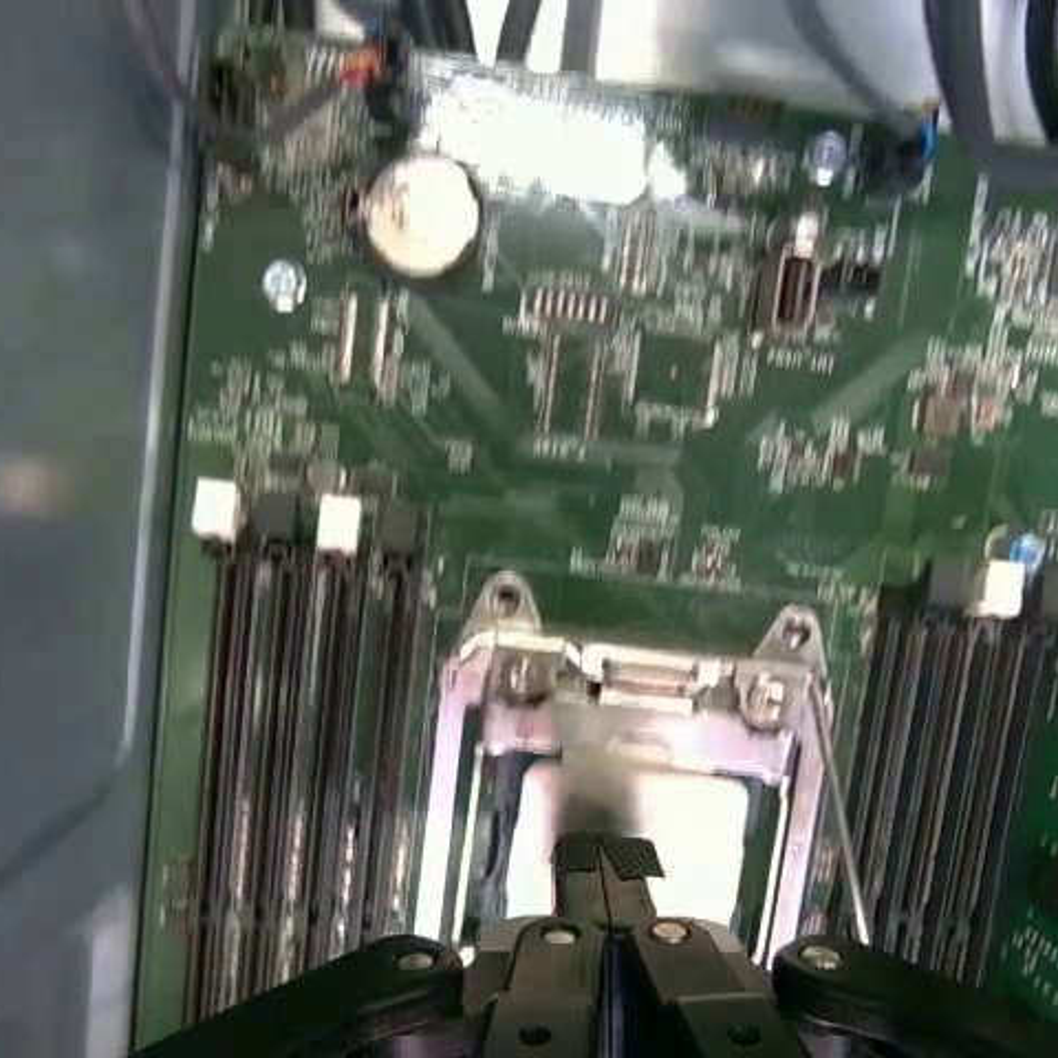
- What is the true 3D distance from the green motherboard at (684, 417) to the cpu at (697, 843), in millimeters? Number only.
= 81
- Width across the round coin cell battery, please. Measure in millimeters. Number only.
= 22
